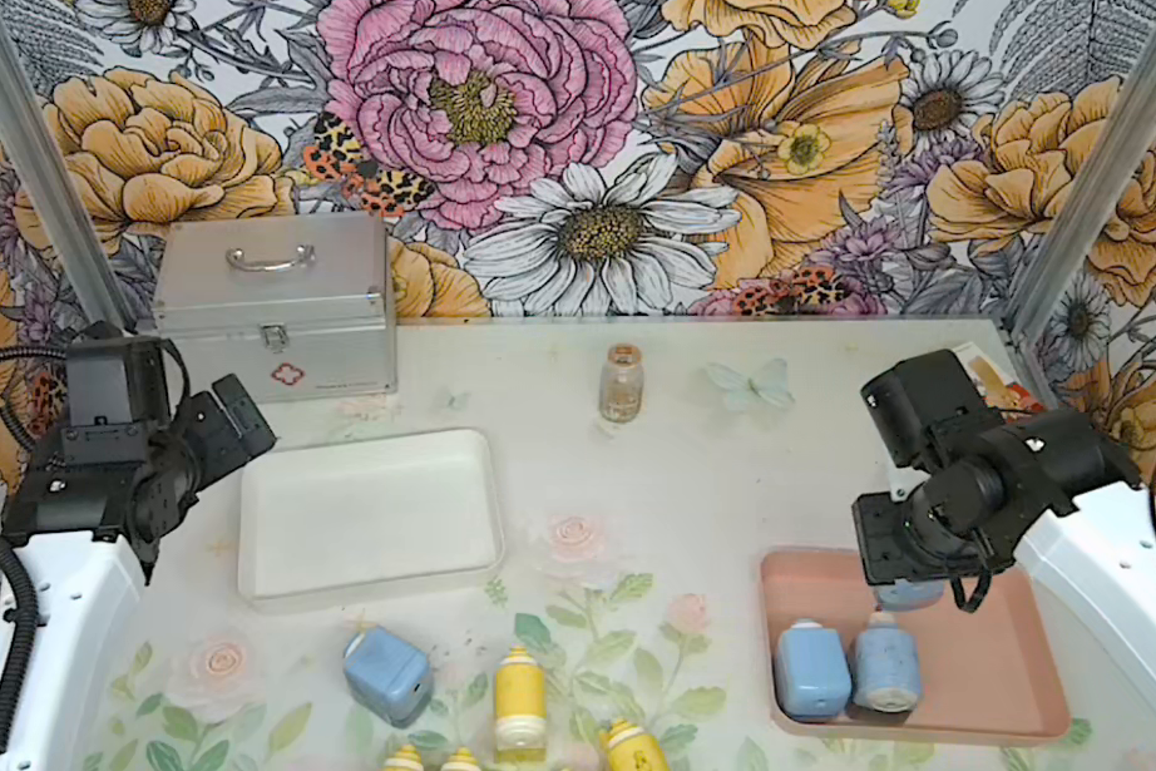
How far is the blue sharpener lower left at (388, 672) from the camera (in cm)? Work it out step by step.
Edge pixels: (345, 640), (430, 704)
Real size ≈ 9.7 cm
Size in pixels = sqrt((430 - 345)^2 + (704 - 640)^2) = 106 px
Focal length ≈ 950 px
Distance = focal length * real size / size in pixels = 950 * 9.7 / 106 = 86.9 cm
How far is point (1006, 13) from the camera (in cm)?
96.3
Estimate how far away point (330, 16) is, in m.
0.959
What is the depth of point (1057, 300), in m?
1.214
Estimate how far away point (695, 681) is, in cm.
92.8
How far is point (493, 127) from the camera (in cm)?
105.8
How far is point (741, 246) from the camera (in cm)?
118.7
